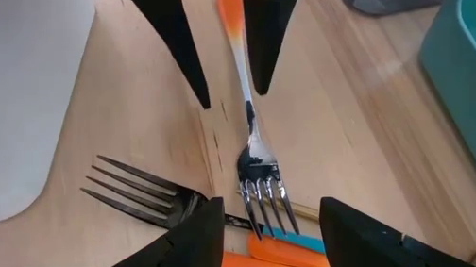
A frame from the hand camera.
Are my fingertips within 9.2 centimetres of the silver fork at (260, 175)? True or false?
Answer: true
